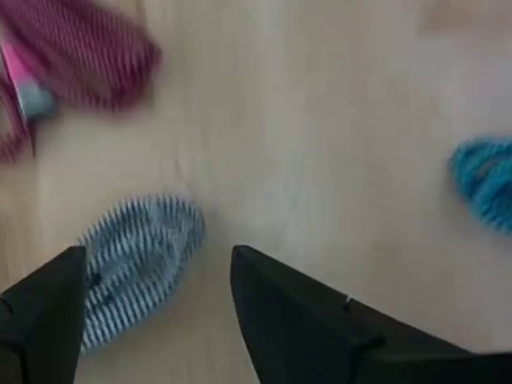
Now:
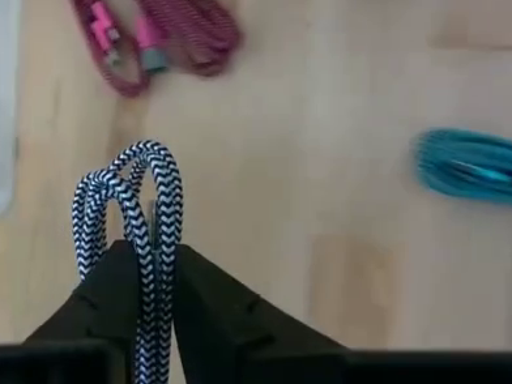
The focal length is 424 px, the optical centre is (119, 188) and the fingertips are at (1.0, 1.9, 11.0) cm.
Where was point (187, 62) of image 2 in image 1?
[85, 96]
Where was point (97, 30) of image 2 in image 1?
out of view
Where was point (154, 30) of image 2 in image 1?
[30, 58]
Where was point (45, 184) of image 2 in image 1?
out of view
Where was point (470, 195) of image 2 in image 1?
out of view
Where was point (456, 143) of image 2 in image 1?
[507, 158]
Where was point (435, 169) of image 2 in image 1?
[495, 197]
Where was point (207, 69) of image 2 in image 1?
[115, 104]
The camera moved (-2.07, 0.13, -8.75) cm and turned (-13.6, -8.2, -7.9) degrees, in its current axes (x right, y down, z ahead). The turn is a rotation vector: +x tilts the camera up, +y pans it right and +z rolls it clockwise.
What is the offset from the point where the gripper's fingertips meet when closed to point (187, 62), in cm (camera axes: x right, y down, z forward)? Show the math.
In image 1: (85, 96)
Lens distortion: small
With the camera's turn undone = (85, 96) rotated by (13.6, 8.2, 7.9) degrees = (167, -17)
Parallax in y = -17 - 62 = -79 px
Pixels from centre = -17 - 188 = -205 px
Depth = (focal length × move down - pixels from centre × move ahead) / parallax = (424 × 0.13 - (-205) × (-8.75)) / (-79) = (55.12 - 1793.75) / (-79) = -1738.63 / (-79) = 22.0 cm
Right of the camera = (x - centre x) × depth / focal length = (187 - 119) × 22.0 / 424 = 3.5 cm
Down from the camera = (y - centre y) × depth / focal length = (62 - 188) × 22.0 / 424 = -6.5 cm
From the fingertips = (right, down, depth) - fingertips = (3.5, -6.5, 22.0) - (1.0, 1.9, 11.0) = (2.5, -8.4, 11.0) cm
Is that point where the fingertips would close? no
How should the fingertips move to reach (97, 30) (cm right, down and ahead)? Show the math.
In image 1: out of view, so can't triangulate
Depth ≈ 23.2 cm
Right of the camera = (x - centre x) × depth / focal length = (97 - 119) × 23.2 / 424 = -1.2 cm
Down from the camera = (y - centre y) × depth / focal length = (30 - 188) × 23.2 / 424 = -8.6 cm
From the fingertips = (right, down, depth) - fingertips = (-1.2, -8.6, 23.2) - (1.0, 1.9, 11.0) = (-2.2, -10.5, 12.2) cm
Is that point where the fingertips would close? no
